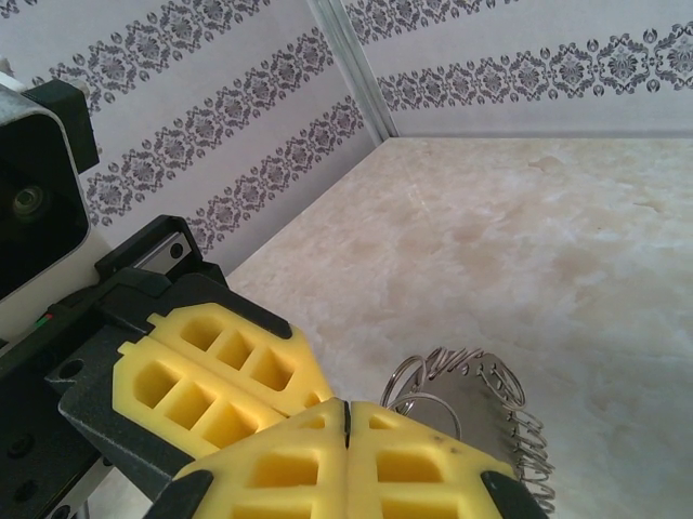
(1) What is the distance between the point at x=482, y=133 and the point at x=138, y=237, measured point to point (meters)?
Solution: Approximately 0.665 meters
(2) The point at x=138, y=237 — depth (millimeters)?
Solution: Approximately 153 millimeters
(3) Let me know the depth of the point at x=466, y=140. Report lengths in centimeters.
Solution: Approximately 68.0 centimeters
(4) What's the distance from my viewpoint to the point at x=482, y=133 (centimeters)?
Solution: Approximately 70.8 centimeters
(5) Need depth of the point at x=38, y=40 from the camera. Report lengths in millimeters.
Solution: Approximately 547 millimeters
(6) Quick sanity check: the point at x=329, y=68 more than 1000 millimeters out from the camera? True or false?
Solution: False
